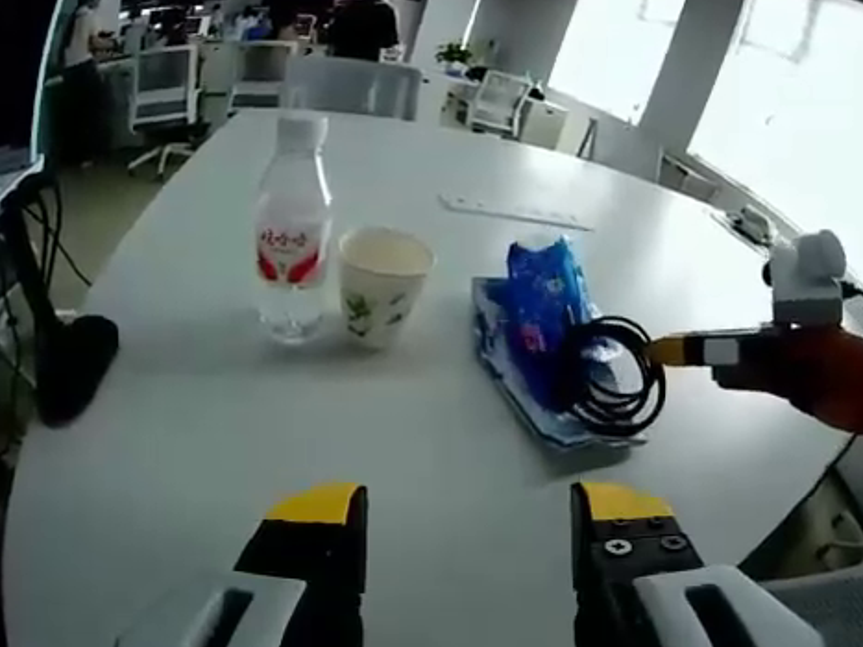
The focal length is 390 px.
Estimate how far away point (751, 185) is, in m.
2.091
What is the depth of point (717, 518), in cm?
25.5
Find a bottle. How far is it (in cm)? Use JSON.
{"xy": [292, 217], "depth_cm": 22.2}
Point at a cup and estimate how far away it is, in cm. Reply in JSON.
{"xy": [387, 300], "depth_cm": 27.6}
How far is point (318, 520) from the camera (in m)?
0.085
